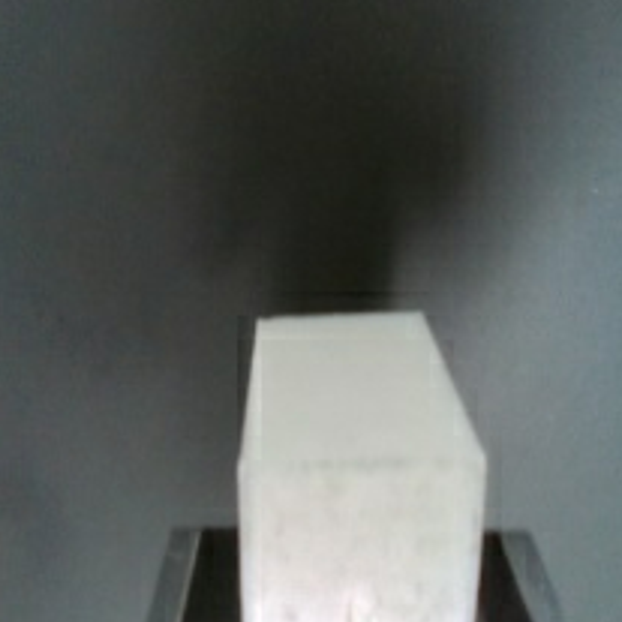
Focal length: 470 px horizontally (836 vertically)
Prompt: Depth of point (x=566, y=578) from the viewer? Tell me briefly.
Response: I'd estimate 5.3 inches.

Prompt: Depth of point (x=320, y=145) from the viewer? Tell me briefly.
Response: I'd estimate 4.2 inches.

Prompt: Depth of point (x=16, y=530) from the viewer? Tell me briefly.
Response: I'd estimate 4.6 inches.

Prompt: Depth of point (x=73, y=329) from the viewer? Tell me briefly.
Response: I'd estimate 4.3 inches.

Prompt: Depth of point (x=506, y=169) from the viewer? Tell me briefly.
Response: I'd estimate 4.4 inches.

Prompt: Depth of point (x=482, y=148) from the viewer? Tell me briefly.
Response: I'd estimate 4.3 inches.

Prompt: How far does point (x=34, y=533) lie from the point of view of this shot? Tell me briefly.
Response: The camera is 4.6 inches from point (x=34, y=533).

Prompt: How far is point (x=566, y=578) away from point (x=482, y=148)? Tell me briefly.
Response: Just about 3.0 inches.

